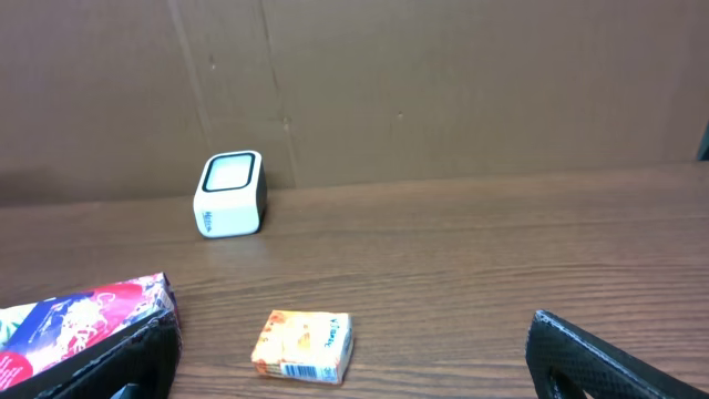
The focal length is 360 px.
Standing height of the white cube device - 3 in
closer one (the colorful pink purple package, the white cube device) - The colorful pink purple package
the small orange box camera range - 11 in
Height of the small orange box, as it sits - 1 in
